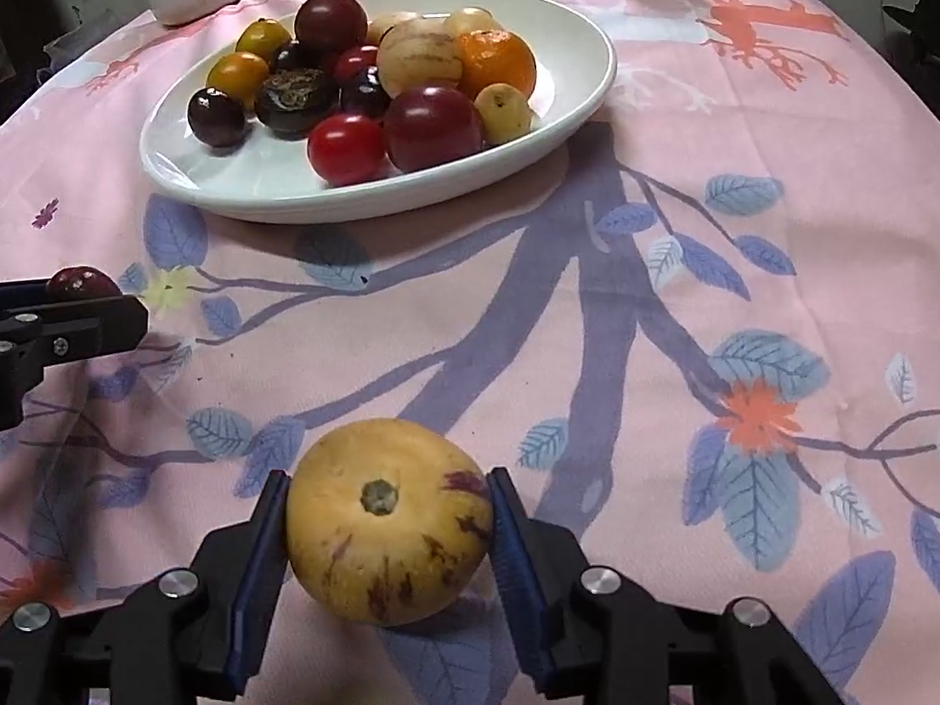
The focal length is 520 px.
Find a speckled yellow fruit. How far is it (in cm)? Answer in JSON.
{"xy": [387, 507], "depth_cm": 10.0}
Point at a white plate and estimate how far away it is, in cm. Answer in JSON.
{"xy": [263, 181], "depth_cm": 23.6}
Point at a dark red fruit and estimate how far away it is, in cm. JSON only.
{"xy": [433, 127], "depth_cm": 18.6}
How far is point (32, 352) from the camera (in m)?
0.115
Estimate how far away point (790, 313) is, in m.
0.143
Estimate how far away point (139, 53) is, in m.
0.479
